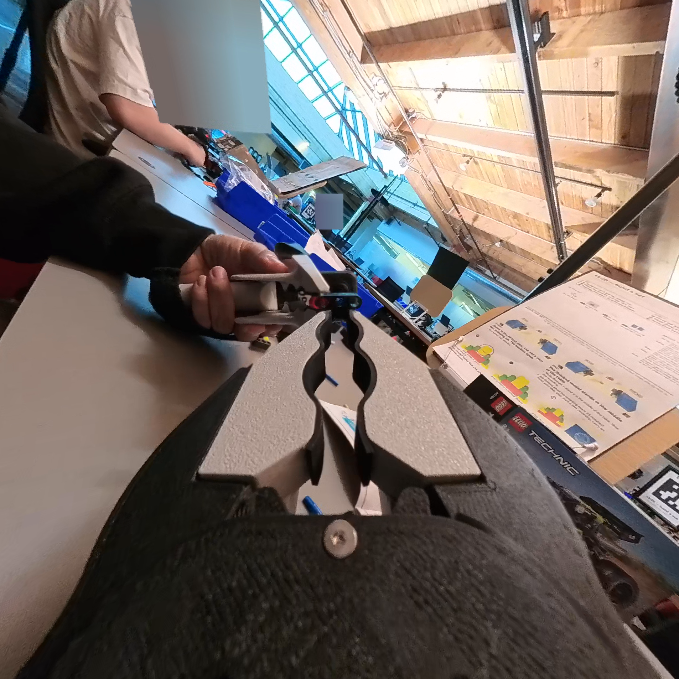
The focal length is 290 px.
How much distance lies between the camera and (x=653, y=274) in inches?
120.82

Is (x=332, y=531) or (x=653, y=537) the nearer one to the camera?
(x=332, y=531)

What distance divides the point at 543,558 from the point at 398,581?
2.7 cm

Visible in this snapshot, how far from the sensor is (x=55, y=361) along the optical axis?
0.154 m

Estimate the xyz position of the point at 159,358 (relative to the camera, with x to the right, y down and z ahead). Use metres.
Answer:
(-0.130, 0.014, 0.208)

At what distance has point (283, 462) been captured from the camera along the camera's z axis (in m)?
0.066

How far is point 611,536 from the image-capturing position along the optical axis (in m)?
0.282

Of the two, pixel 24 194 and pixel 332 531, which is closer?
pixel 332 531

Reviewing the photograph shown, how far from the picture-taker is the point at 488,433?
7.3 cm

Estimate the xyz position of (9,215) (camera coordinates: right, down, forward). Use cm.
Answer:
(-22.4, -8.4, 19.5)

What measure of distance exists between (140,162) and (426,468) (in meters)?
0.812

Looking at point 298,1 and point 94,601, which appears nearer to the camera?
point 94,601

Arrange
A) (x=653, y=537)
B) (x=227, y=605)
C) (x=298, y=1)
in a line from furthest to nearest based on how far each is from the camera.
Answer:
(x=298, y=1), (x=653, y=537), (x=227, y=605)

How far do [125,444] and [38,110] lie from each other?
1.219 meters

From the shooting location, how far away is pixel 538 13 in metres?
2.493

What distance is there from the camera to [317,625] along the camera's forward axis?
0.133 ft

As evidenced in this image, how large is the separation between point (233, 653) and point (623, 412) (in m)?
0.599

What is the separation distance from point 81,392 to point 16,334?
4.6cm

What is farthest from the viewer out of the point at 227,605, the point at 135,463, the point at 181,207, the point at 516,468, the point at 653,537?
the point at 181,207

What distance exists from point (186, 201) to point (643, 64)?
371.5 centimetres

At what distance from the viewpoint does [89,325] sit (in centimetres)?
18.9

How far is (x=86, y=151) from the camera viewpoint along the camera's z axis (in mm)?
842

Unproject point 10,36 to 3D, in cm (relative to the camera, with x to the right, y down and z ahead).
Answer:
(-289.3, -266.2, 251.7)
